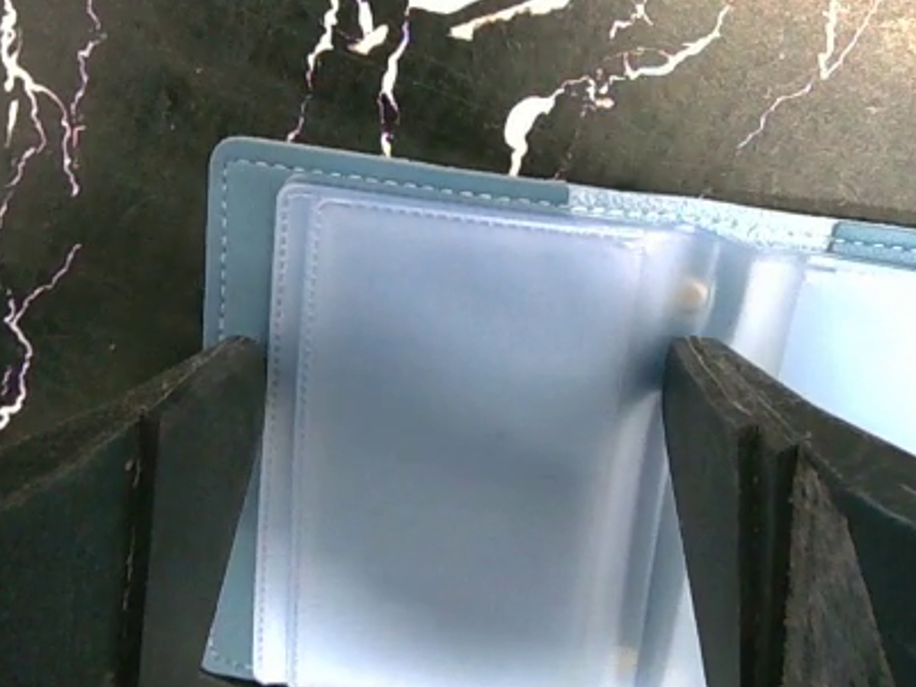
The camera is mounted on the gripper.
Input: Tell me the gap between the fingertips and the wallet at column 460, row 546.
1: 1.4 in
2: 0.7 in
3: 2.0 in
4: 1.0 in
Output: 1
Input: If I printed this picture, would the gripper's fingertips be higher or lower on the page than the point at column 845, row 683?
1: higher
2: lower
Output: 1
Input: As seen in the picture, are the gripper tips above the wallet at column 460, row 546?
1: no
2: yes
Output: 2
